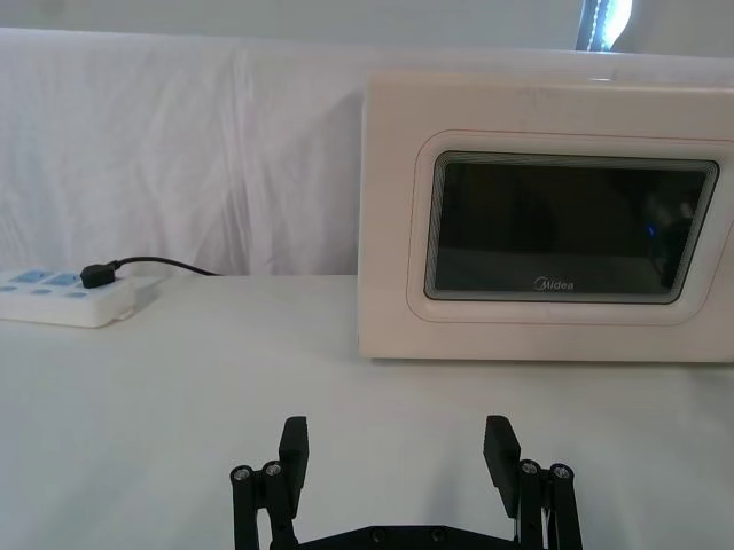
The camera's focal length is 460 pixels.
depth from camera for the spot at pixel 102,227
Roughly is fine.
66 centimetres
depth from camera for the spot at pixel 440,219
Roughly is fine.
37 centimetres
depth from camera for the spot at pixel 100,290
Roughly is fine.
51 centimetres
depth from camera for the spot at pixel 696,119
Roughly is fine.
34 centimetres
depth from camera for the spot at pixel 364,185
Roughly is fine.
35 centimetres
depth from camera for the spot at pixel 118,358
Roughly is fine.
44 centimetres
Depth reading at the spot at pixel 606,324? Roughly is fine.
40 centimetres
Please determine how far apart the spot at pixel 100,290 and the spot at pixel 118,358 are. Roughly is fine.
11 centimetres
